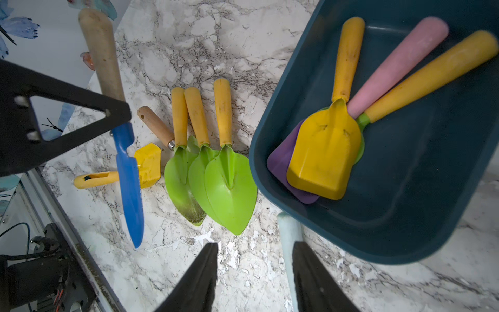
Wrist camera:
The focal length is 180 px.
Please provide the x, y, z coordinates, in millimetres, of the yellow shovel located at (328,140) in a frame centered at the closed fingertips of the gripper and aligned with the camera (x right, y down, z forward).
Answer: [80, -65, 87]
